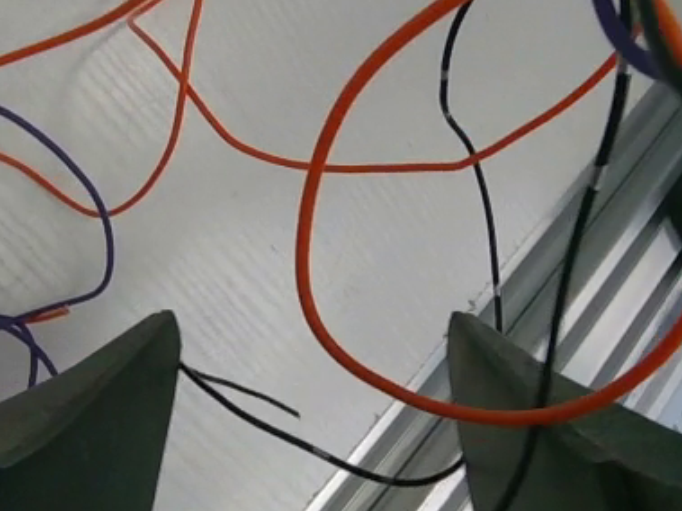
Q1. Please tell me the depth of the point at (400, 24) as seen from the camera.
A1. 27.8 centimeters.

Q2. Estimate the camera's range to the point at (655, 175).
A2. 36.5 centimeters.

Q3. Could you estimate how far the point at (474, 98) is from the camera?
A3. 30.0 centimeters.

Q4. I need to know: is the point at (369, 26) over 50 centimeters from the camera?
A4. No.

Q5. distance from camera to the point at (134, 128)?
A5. 22.1 centimeters.

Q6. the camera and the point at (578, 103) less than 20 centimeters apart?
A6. No.

